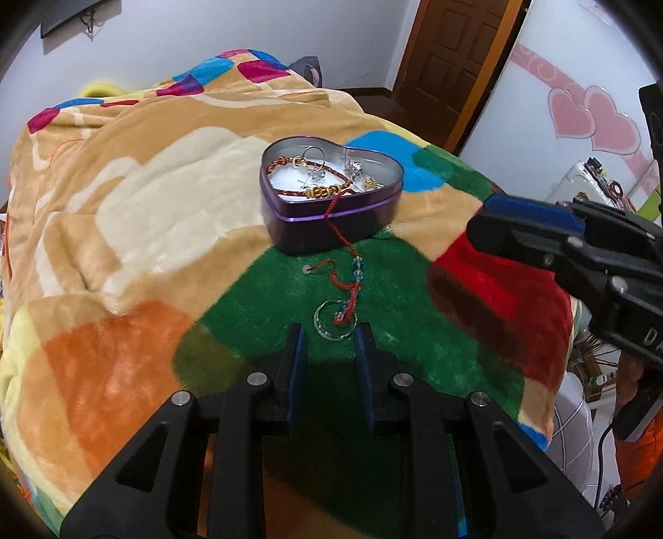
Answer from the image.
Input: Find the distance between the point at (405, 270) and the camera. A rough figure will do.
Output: 151 millimetres
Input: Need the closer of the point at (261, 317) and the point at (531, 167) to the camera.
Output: The point at (261, 317)
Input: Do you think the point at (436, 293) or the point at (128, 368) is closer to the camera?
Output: The point at (128, 368)
